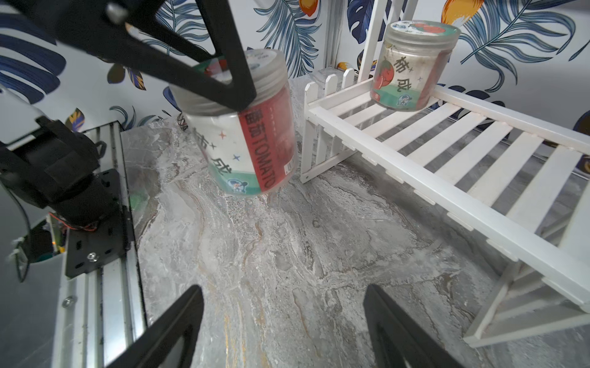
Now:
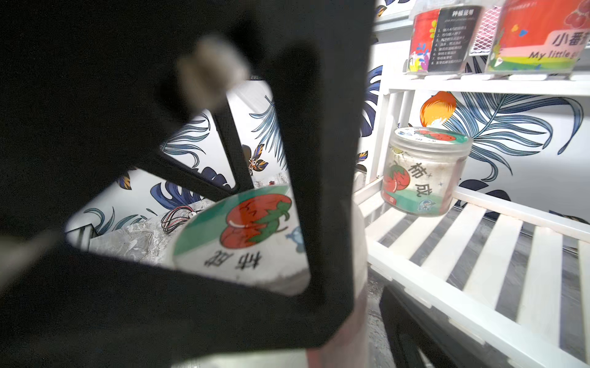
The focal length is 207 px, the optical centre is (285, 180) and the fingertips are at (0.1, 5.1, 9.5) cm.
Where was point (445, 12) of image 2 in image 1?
out of view
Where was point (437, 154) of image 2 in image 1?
[421, 47]
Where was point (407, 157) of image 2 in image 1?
[395, 51]
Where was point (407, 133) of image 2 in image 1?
[402, 26]
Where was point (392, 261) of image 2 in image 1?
[359, 137]
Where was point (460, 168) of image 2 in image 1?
[442, 63]
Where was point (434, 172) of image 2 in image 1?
[415, 66]
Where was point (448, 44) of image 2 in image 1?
out of view
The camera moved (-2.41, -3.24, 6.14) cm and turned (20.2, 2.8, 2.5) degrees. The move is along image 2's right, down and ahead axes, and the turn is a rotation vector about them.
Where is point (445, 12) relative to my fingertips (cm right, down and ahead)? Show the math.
Match in image 1: out of view, so can't triangulate
Depth ≈ 19.5 cm
Right of the camera ≈ 15.2 cm
Down from the camera ≈ -14.8 cm
Offset = (right, down, depth) − fingertips = (15.2, -14.8, 19.5) − (0.1, 5.1, 9.5) = (15.1, -19.9, 10.0) cm
Between the fingers? no
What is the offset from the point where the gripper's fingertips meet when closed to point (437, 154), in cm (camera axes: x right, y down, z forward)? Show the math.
Match in image 1: (421, 47)
Lens distortion: small
With the camera's turn undone = (421, 47) rotated by (-20.2, -2.8, -2.5) degrees = (386, 132)
Disparity in x = 386 − 437 = -51 px
Pixels from centre = 386 − 285 = 101 px
Depth = (focal length × move right − pixels from centre × move ahead) ÷ disparity = (207 × (-2.41) − 101 × 6.14) ÷ (-51) = (-498.87 − 620.14) ÷ (-51) = -1119.01 ÷ (-51) = 21.9 cm
Right of the camera ≈ 16.1 cm
Down from the camera ≈ -2.5 cm
Offset = (right, down, depth) − fingertips = (16.1, -2.5, 21.9) − (0.1, 5.1, 9.5) = (16.0, -7.6, 12.4) cm
Between the fingers? no
